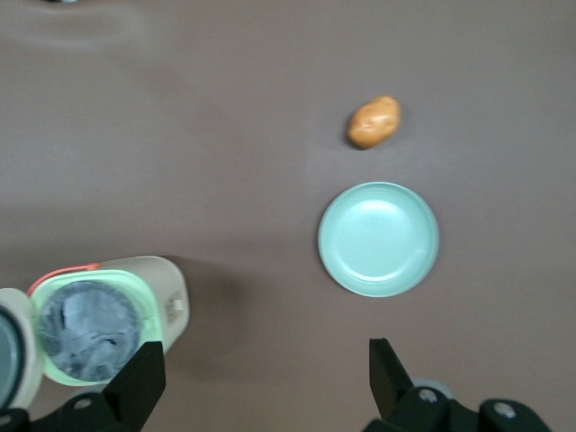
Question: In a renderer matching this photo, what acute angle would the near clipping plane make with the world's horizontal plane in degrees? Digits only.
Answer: 5

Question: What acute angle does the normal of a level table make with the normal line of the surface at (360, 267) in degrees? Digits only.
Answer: 2

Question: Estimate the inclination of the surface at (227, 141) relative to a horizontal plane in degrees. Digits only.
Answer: 0

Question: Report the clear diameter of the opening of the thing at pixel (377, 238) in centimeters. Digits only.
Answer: 18.6

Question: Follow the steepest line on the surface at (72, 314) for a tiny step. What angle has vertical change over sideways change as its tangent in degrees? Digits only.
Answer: 2

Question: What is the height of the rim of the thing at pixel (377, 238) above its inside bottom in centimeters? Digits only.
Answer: 1.3

